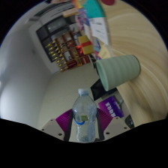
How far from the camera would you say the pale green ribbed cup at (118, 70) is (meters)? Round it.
Estimated at 0.13 meters.
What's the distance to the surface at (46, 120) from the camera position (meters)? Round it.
Maybe 1.58 meters.
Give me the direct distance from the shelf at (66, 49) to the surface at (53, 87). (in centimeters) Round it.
Looks like 186 centimeters.
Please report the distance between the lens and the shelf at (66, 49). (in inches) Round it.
Approximately 106 inches.
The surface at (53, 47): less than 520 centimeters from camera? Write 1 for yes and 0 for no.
1
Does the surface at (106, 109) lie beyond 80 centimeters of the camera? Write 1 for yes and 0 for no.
1
